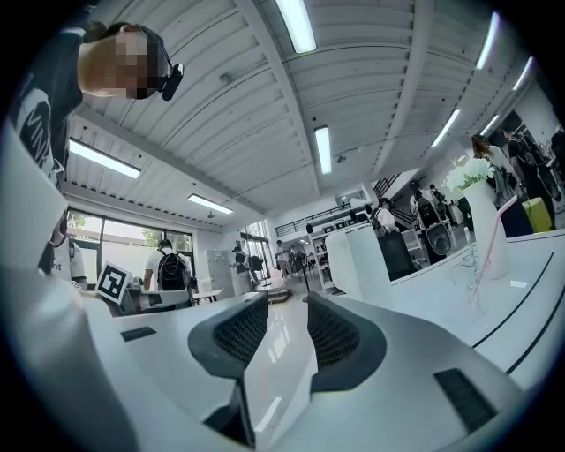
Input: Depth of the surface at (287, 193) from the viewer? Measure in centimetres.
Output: Around 388 centimetres
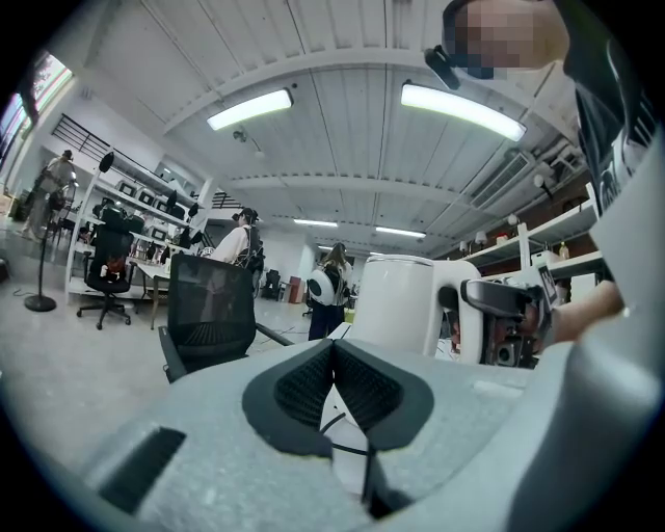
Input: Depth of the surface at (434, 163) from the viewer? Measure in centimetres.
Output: Around 185 centimetres
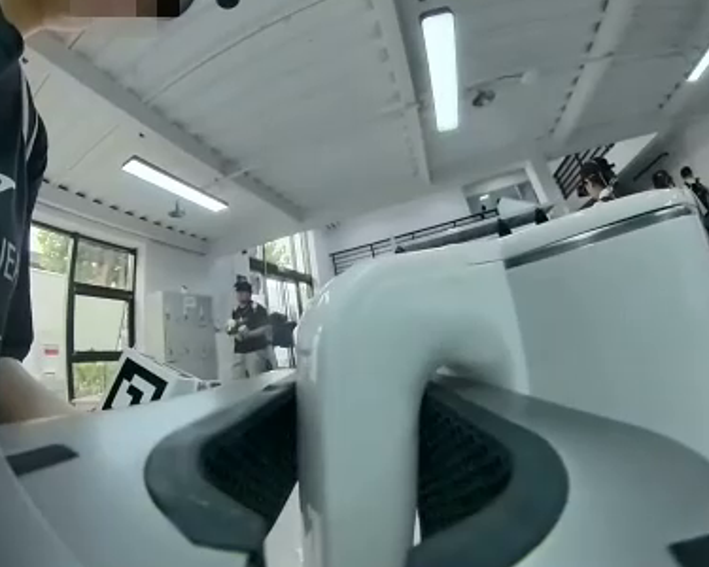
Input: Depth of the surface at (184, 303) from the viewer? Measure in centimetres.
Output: Around 373 centimetres
